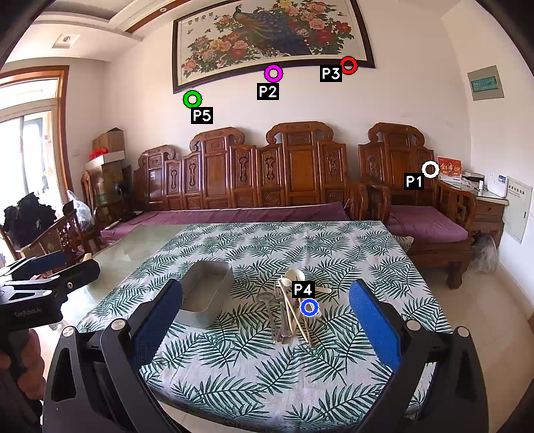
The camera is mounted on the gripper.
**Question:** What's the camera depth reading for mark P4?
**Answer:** Approximately 0.45 m

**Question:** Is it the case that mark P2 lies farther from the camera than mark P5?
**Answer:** No

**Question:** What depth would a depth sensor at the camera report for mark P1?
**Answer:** Approximately 1.23 m

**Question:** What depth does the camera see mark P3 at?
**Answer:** Approximately 1.17 m

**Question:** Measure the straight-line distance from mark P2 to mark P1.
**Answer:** Approximately 1.50 m

